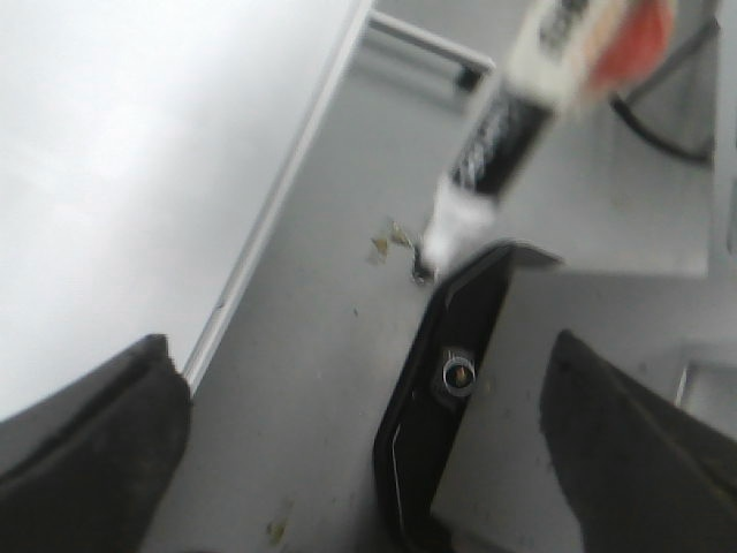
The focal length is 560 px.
Check which of the surface at [325, 454] and the surface at [146, 495] is farther from the camera.
the surface at [325, 454]
how far away is the surface at [618, 410] from the surface at [122, 19]
Give it in cm. No need to be exact.
29cm
What's the distance to the surface at [215, 134] from the camera position, in cm? No need to be exact.
35cm
How far into the scene is the surface at [618, 410], counting from the camera, in cm? No need to be exact.
9cm
how much farther is the surface at [220, 453] compared to the surface at [122, 19]
Give it in cm. No need to be exact.
70cm
